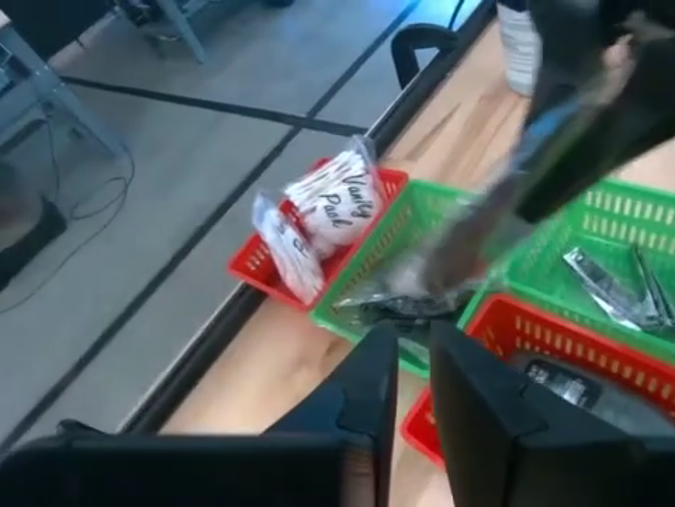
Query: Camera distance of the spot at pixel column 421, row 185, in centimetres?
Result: 38.7 cm
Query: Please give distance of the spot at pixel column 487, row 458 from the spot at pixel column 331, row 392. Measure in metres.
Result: 0.025 m
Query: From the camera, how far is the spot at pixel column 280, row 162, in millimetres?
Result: 2197 mm
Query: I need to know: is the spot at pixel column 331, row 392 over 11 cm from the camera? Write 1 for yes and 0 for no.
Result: 0
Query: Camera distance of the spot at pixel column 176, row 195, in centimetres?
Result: 239.1 cm
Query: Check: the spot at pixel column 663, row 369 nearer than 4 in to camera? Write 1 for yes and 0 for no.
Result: 0
